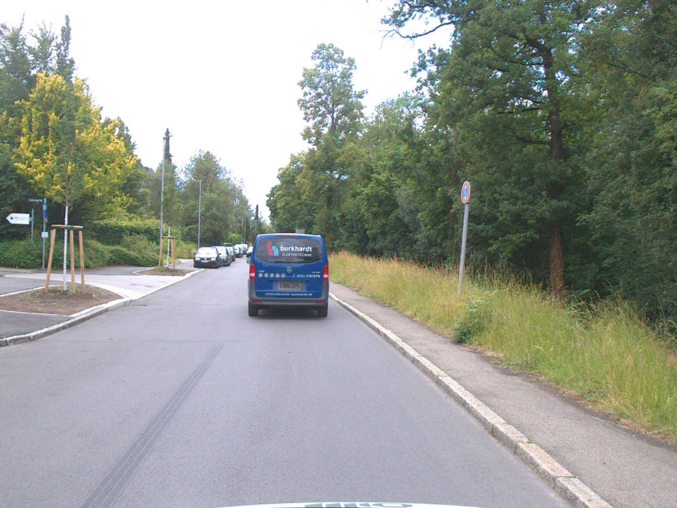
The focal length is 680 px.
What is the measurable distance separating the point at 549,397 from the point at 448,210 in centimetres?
2776

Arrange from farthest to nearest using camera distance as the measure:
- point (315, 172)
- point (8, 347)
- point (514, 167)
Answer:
1. point (315, 172)
2. point (514, 167)
3. point (8, 347)

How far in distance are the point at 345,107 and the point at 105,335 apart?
54348 millimetres

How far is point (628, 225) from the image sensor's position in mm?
23070

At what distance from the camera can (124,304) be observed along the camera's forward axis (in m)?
20.4

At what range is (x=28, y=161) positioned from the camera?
31.9 m

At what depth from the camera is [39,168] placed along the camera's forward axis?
3169cm

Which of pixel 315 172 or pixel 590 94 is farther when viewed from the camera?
pixel 315 172

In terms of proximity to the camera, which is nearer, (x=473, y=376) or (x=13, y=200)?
(x=473, y=376)

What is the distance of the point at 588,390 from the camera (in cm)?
758

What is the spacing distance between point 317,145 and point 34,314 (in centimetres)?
5274

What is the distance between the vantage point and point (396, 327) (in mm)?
14509

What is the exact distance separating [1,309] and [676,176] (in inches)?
668

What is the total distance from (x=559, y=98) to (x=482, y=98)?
9.07 feet

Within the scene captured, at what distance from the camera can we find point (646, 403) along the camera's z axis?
6.64 metres

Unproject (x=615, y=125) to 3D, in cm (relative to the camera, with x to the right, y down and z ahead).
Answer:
(845, -374, 2099)

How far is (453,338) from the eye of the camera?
12.6 metres

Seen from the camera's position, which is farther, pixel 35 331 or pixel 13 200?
pixel 13 200

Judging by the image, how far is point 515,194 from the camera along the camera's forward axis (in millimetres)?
26765

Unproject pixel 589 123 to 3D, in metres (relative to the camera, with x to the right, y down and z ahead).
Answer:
(9.04, -4.48, 24.83)

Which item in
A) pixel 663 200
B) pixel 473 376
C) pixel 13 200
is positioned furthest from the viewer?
pixel 13 200

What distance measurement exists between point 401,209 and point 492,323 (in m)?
34.9

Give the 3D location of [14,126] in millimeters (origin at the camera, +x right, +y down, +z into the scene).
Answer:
(-15918, -5951, 33185)
